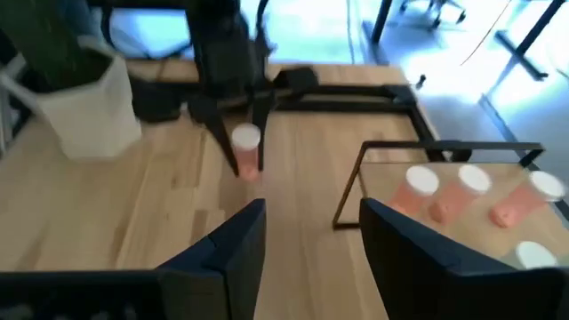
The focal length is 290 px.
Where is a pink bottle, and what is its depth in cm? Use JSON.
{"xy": [471, 186], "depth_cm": 23.3}
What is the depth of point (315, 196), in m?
0.464
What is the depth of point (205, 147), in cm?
51.0
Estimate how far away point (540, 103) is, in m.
2.221
